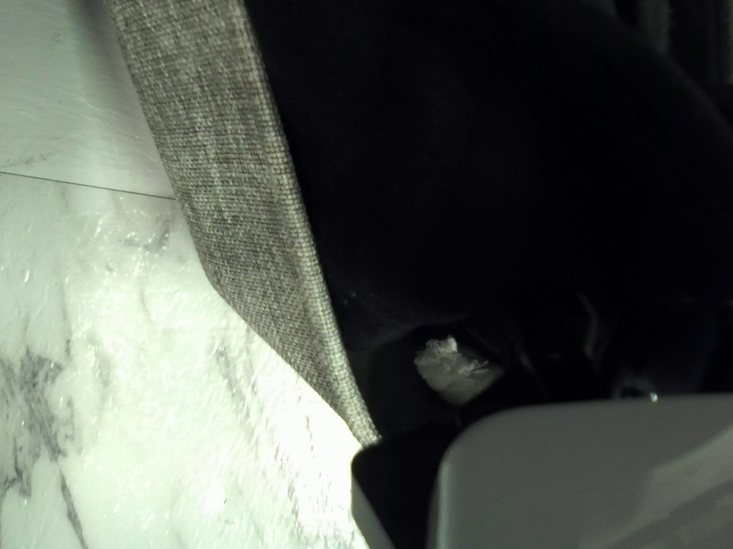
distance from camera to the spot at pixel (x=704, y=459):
6.7 cm.
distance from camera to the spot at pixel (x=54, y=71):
23.3 cm.
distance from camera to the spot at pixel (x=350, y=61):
14.5 cm.
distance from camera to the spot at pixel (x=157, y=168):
25.4 cm.
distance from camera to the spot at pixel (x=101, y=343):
25.8 cm.
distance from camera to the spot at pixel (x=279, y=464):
30.1 cm.
